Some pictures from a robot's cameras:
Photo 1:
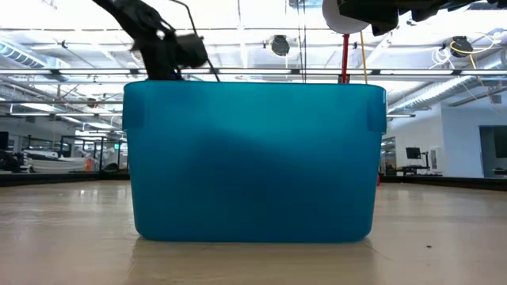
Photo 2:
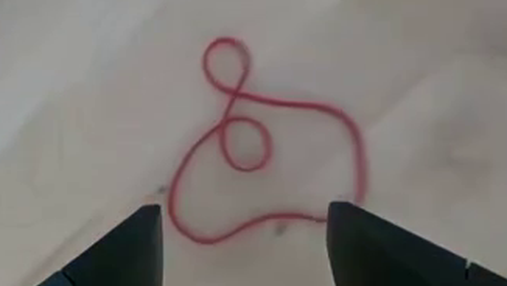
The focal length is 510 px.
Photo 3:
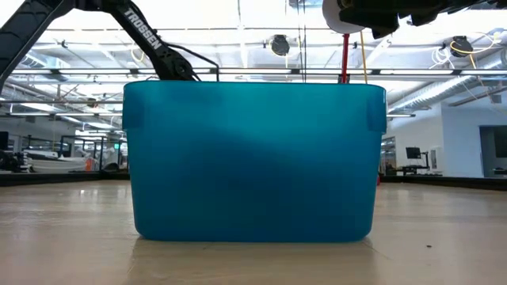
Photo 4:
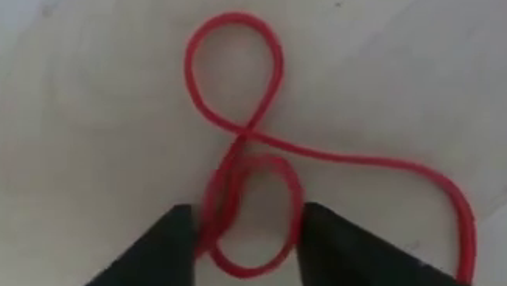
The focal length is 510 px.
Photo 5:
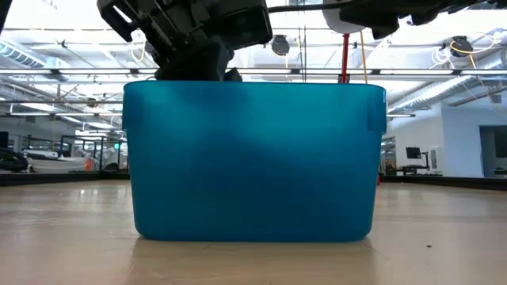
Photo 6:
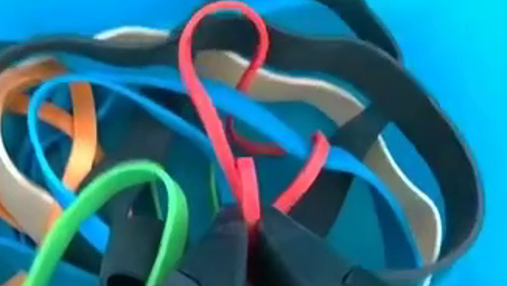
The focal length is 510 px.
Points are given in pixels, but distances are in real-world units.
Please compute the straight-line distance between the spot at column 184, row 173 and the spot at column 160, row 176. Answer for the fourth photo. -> Approx. 0.005 m.
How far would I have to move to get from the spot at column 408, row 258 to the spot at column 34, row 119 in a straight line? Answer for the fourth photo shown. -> Approx. 0.073 m.
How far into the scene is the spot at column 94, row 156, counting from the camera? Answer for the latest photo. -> Approx. 0.122 m.
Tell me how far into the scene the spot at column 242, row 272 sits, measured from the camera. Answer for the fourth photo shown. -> Approx. 0.107 m.
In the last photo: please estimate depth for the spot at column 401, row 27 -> Approx. 0.166 m.
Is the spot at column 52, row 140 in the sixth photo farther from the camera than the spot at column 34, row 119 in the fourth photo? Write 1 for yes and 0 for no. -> 1
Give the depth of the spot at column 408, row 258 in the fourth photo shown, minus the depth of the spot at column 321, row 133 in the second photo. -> -0.138 m.
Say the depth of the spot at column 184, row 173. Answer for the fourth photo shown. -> Approx. 0.102 m.
